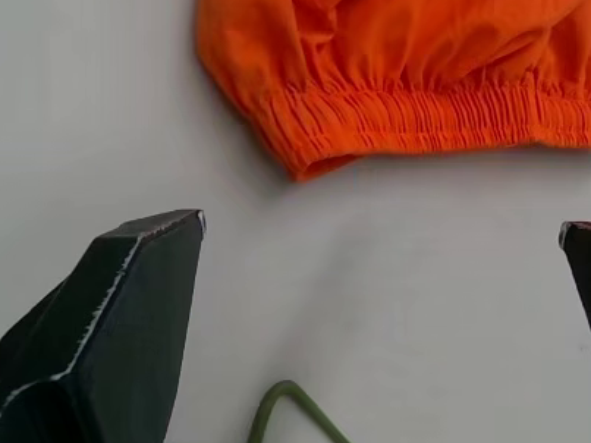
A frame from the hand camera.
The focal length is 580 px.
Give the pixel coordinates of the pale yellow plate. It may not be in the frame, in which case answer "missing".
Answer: missing
